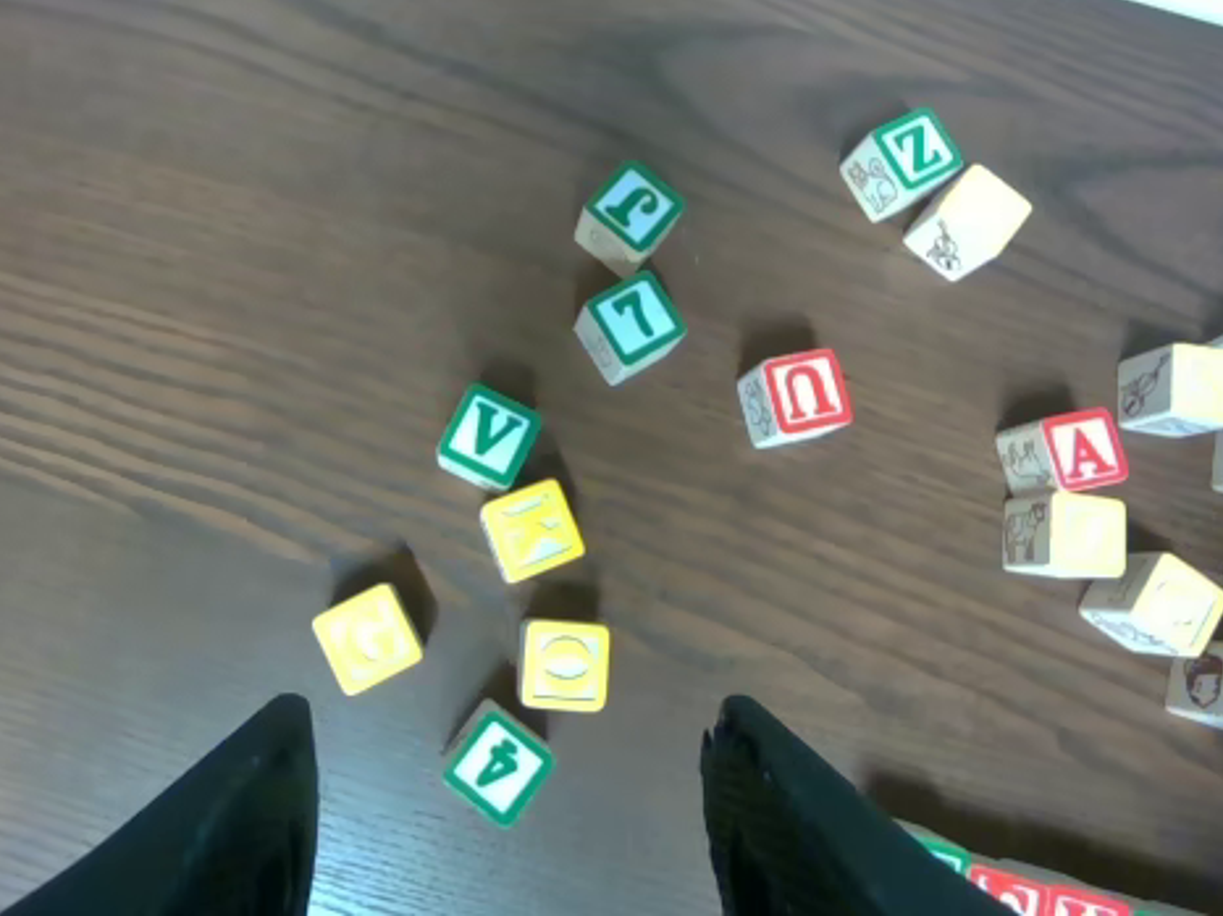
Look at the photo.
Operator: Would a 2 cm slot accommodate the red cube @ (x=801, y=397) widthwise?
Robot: No
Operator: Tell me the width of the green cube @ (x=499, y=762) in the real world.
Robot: I'd say 3.3 cm.
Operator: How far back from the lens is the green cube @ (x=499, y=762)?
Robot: Somewhere near 29.5 cm.
